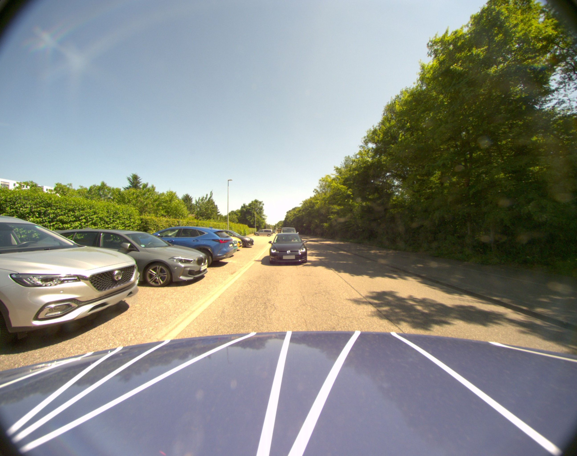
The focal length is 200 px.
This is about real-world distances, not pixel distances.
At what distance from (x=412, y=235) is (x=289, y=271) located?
1556 centimetres

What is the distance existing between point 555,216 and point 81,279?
37.7 feet

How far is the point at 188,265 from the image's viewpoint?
18.0ft

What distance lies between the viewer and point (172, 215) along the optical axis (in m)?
18.2

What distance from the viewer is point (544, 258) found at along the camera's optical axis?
26.0 feet

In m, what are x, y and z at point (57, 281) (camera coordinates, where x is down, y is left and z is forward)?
(0.67, 3.00, 2.62)

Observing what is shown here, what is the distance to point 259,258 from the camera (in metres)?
12.6

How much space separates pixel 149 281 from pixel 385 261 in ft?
37.9

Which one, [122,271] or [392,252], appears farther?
[392,252]

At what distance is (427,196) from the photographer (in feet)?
52.6

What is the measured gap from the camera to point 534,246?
822 centimetres

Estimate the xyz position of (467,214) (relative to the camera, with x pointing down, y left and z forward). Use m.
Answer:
(-0.76, -8.46, 9.62)

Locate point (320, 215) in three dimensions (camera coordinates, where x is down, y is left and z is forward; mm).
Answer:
(-3497, -7238, 47303)

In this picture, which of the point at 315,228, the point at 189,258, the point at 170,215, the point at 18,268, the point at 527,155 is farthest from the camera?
the point at 315,228

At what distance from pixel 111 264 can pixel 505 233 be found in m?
14.7

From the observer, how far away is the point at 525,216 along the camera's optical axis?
6.67 metres

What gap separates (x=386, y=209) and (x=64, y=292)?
77.0 ft

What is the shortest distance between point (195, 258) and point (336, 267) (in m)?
6.38

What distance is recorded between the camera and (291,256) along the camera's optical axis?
8824 millimetres

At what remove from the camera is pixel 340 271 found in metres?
8.82

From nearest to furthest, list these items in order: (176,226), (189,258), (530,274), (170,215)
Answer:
1. (189,258)
2. (530,274)
3. (176,226)
4. (170,215)

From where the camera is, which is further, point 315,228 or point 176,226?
point 315,228
